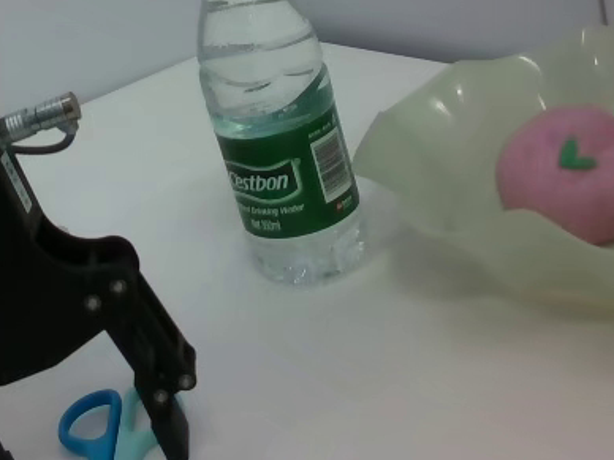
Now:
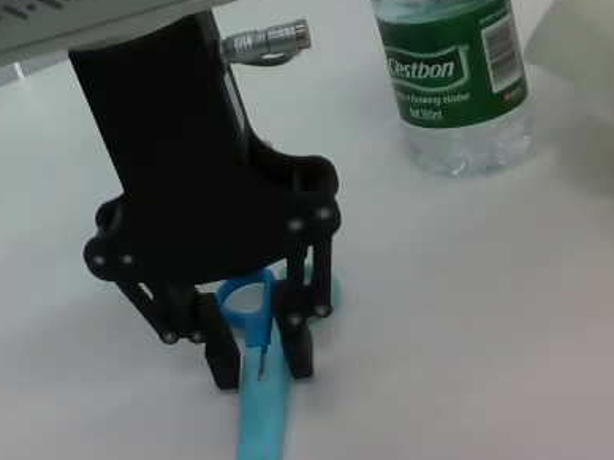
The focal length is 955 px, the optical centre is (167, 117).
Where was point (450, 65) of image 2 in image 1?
[284, 178]
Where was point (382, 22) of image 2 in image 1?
[221, 139]
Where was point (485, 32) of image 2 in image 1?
[314, 145]
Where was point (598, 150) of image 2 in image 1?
[427, 254]
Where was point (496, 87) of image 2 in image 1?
[328, 197]
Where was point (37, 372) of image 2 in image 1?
out of view
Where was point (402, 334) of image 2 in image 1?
[245, 451]
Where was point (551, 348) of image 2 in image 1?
[384, 458]
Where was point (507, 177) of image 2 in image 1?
[345, 284]
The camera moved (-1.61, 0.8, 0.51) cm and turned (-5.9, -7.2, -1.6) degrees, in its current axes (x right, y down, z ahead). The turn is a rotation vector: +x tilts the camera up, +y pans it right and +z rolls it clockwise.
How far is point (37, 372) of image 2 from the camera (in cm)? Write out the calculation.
In image 1: out of view, so can't triangulate
Depth by eye ≈ 41.5 cm
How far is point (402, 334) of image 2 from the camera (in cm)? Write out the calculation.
In image 1: (245, 451)
Lens distortion: small
Without the rotation = (245, 451) rotated by (5.9, 7.2, 1.6) degrees = (356, 352)
Disparity in x = 356 - 402 = -46 px
Pixels from centre = 356 - 167 = 189 px
Depth = (focal length × move right - pixels from centre × move ahead) / disparity = (955 × (-1.61) - 189 × 0.51) / (-46) = (-1537.55 - 96.39) / (-46) = -1633.94 / (-46) = 35.5 cm
